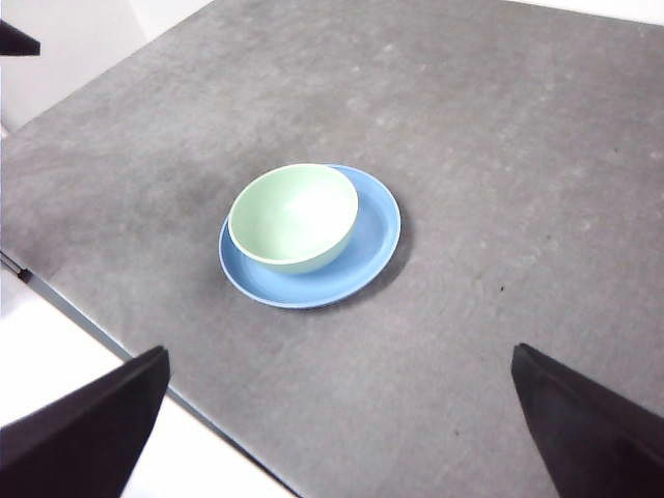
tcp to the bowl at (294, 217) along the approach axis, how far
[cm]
40.9 cm from the fingertips.
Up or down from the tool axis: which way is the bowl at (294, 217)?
For pointing at the bowl at (294, 217), the required vertical shift in the tool frame is down.
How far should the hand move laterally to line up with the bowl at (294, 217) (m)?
0.053 m to the left to line up with the bowl at (294, 217).
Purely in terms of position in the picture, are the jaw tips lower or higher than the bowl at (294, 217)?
The jaw tips are lower in the picture.
